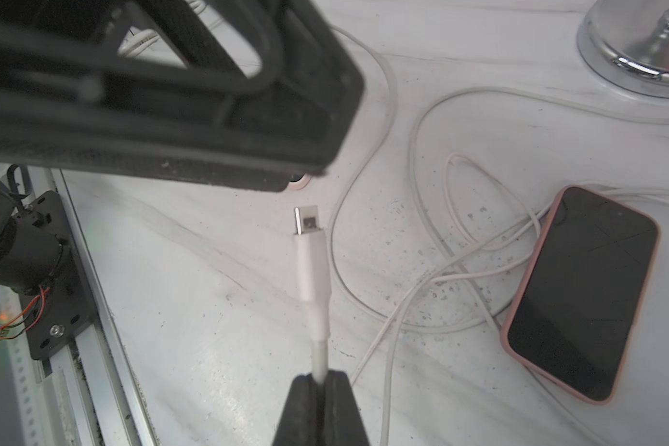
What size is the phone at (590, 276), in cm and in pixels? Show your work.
Real span ≈ 15.0 cm
Edge pixels: (550, 379), (620, 202)
Span in the image = √((620 - 550)² + (379 - 202)²) = 190 px
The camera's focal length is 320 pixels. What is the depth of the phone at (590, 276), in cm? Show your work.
Distance from the camera = focal length × real span / span in the image = 320 × 15.0 / 190 = 25.3 cm
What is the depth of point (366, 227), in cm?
32.1
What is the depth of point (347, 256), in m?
0.31
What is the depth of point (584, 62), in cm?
35.5
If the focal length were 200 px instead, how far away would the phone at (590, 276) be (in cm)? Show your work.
Distance from the camera = focal length × real span / span in the image = 200 × 15.0 / 190 = 15.8 cm
